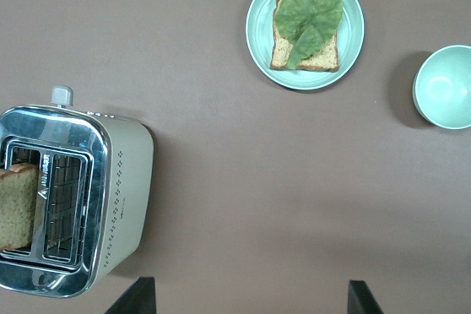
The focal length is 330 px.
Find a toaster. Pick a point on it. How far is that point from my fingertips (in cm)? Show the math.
Where the fingertips would meet: pixel (252, 297), depth ≈ 16.4 cm
Toaster: pixel (93, 157), depth ≈ 41.6 cm
Forward = object depth - fingertip depth = 41.6 - 16.4 = 25.2 cm
Right of the fingertips ≈ -21.9 cm
Down from the fingertips ≈ -8.4 cm
Distance = √(forward² + right² + down²) = √(25.2² + (-21.9)² + (-8.4)²) = 34.4 cm
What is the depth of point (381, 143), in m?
0.591
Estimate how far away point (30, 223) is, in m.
0.433
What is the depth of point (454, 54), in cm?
53.8
